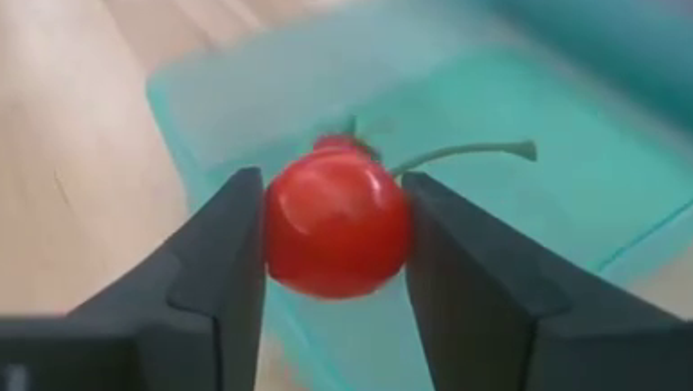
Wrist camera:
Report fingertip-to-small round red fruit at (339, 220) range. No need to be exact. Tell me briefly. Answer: roughly 17mm
